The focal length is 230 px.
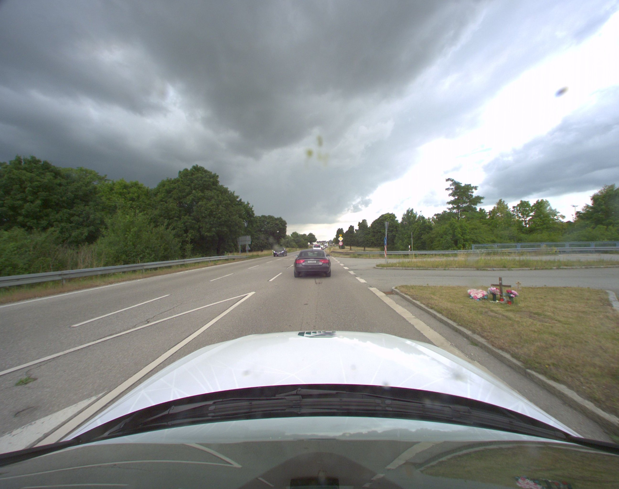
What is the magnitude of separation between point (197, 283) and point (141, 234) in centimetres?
864

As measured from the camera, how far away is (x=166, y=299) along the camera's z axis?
6.92 metres

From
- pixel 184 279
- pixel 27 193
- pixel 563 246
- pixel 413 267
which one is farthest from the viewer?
pixel 563 246

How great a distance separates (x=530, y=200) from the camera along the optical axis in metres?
38.8

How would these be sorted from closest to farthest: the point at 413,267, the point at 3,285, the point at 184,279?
the point at 3,285
the point at 184,279
the point at 413,267

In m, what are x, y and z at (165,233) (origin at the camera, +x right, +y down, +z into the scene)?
(-11.56, -0.70, 18.01)

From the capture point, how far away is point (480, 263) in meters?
14.4

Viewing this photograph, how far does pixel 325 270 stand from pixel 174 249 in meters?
13.7

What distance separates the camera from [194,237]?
26125 millimetres

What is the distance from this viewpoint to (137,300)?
6.88 metres

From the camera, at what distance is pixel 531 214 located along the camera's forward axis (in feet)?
121

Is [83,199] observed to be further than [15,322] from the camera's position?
Yes

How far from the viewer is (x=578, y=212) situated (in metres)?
34.2

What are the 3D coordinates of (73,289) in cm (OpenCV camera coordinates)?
(-896, 171, 864)

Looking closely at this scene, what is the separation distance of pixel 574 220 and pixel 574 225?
3.49 metres

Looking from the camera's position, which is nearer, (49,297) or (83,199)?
(49,297)

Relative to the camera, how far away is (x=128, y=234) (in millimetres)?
14343

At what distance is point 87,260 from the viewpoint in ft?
39.6

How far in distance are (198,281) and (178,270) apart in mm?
5933

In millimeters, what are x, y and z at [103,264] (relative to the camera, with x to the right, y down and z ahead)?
(-11425, 1158, 12593)

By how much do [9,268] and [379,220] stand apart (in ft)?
176

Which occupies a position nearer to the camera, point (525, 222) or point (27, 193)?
point (27, 193)

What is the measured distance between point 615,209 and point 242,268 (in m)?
46.7
